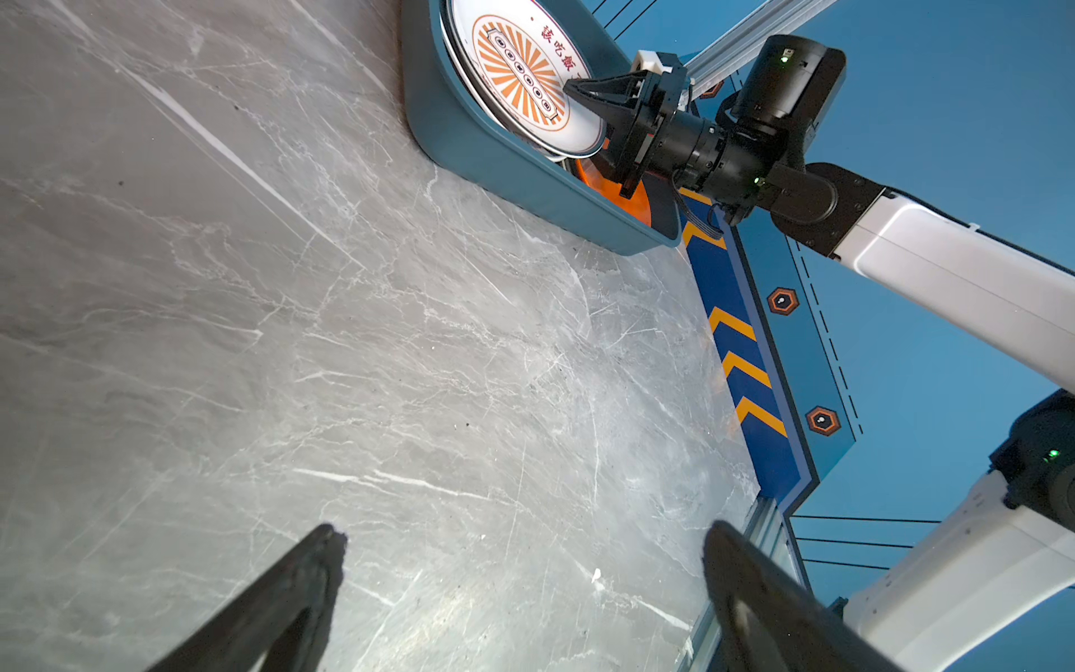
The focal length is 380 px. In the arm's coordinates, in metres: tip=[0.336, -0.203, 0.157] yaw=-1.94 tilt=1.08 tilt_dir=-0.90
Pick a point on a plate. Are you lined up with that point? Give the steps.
Plate: pixel (520, 52)
Going straight down, the gripper lands at: (323, 525)
Offset right in the image ~ 0.092 m
Offset up in the image ~ 0.386 m
Image right, in the arm's axes = (cos(yaw), sin(yaw)) = (cos(-1.94), sin(-1.94)) = (-0.361, -0.933)
Image up, in the arm's axes = (-sin(yaw), cos(yaw)) = (0.933, -0.361)
Move = offset right * image right + offset up * image up = 0.092 * (-0.361, -0.933) + 0.386 * (0.933, -0.361) = (0.327, -0.225) m
New position = tip + move = (0.336, -0.203) + (0.327, -0.225) = (0.663, -0.428) m
Distance to move = sqrt(0.327**2 + (-0.225)**2) = 0.397 m
Lined up (within 0.02 m)? 0.397 >= 0.02, so no
